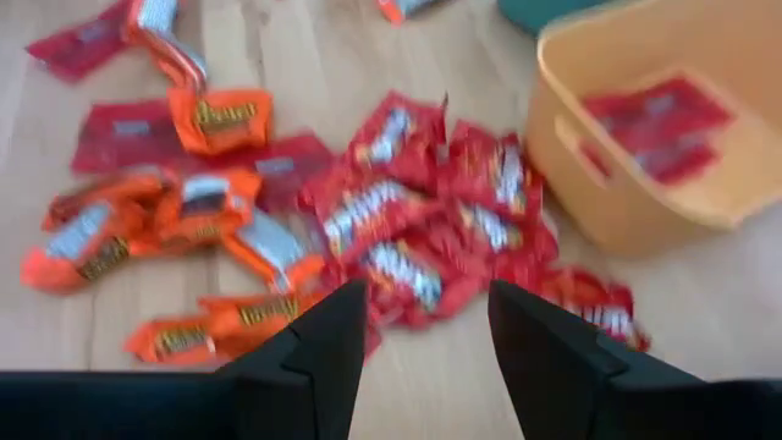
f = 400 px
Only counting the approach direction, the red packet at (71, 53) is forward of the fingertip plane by 258 millimeters.
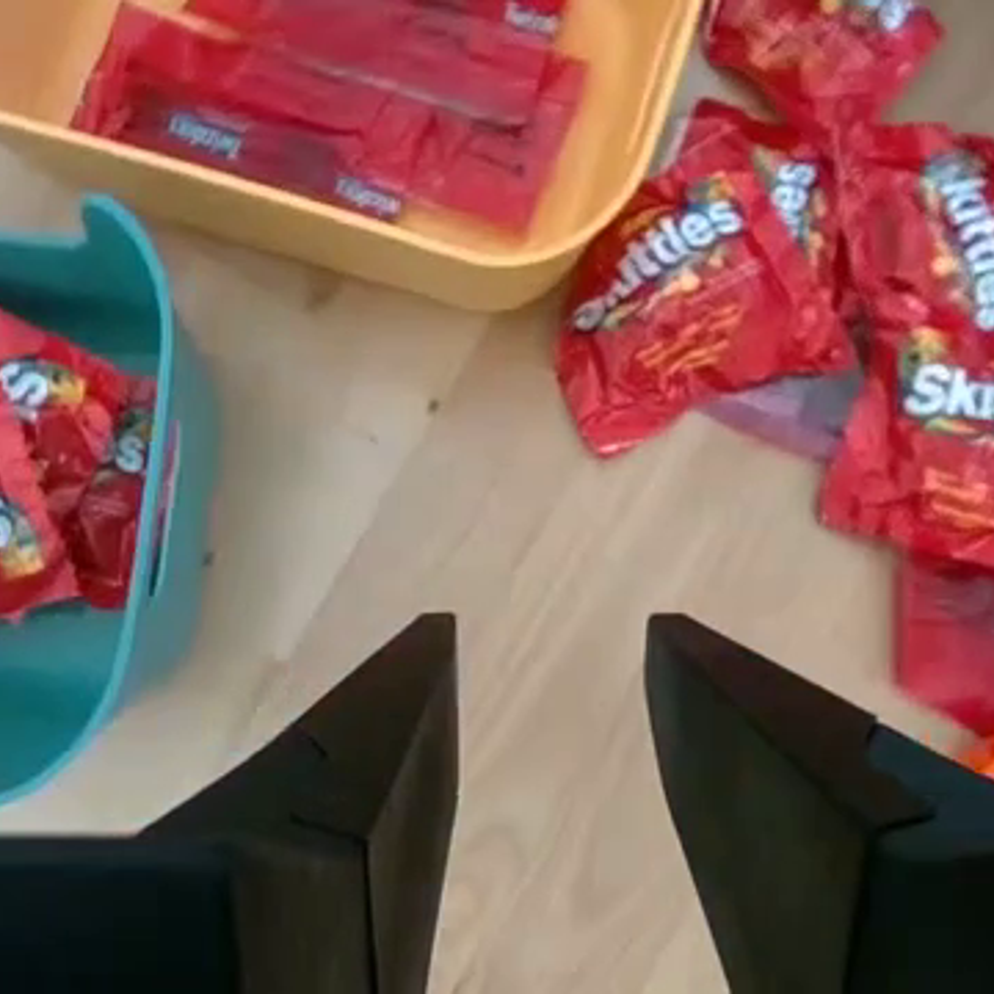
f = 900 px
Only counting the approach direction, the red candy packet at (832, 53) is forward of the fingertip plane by 214 millimeters.
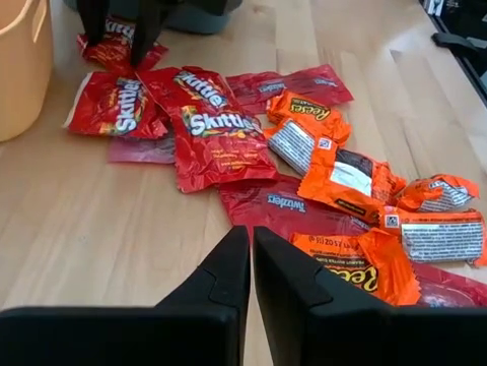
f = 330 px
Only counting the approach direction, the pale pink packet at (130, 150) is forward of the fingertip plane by 126 millimeters.
